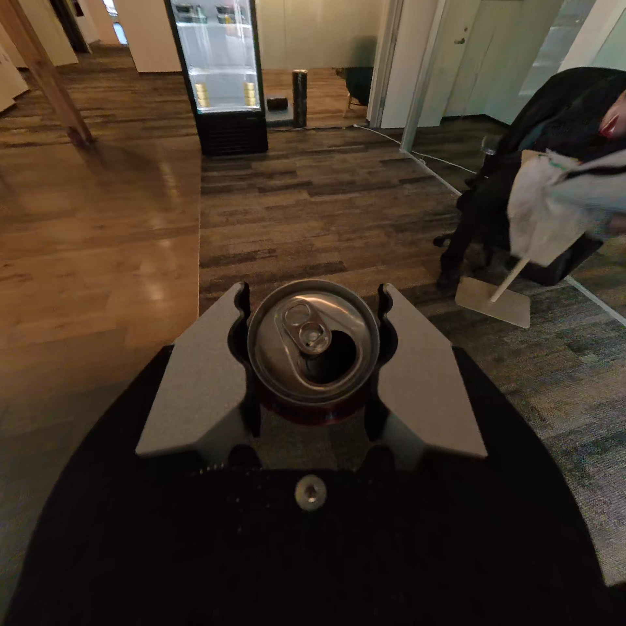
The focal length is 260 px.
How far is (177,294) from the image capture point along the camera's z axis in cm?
168.7

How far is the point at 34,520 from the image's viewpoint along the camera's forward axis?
3.144 feet

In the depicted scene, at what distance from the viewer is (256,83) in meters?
2.730

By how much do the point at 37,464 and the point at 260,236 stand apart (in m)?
1.756

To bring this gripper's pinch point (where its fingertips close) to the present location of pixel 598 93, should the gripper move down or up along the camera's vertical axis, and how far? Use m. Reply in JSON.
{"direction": "up", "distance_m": 1.012}

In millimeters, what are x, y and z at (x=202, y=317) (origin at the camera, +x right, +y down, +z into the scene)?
(-44, 2, 105)

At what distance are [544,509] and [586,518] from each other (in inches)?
61.52

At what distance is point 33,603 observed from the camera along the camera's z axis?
41 mm

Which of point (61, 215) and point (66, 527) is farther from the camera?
point (61, 215)

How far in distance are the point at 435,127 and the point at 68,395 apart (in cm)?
509.5

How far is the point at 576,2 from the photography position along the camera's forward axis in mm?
2787

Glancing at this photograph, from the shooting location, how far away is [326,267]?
189.0cm

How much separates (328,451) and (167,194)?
263.2cm

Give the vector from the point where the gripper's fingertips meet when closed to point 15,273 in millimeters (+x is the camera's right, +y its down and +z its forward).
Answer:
(-2006, -253, 1621)

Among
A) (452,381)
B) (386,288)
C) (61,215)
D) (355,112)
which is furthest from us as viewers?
(355,112)

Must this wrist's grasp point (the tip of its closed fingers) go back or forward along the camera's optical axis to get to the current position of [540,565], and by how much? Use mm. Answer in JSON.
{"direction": "back", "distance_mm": 108}

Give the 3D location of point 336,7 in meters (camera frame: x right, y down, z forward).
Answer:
(0.267, -3.498, 3.012)

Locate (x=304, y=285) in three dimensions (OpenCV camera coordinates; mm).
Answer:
(-4, -13, 119)

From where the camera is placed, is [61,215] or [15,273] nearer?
[15,273]

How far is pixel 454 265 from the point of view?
1732 mm

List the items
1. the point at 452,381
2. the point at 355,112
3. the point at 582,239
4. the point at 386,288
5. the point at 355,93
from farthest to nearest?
the point at 355,112 → the point at 355,93 → the point at 582,239 → the point at 386,288 → the point at 452,381

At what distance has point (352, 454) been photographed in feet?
3.677

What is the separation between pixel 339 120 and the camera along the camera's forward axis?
13.338 ft

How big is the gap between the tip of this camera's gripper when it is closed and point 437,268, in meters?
2.006

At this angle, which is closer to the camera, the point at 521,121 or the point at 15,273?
the point at 521,121

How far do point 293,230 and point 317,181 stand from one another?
930 mm

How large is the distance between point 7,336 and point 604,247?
413.6 cm
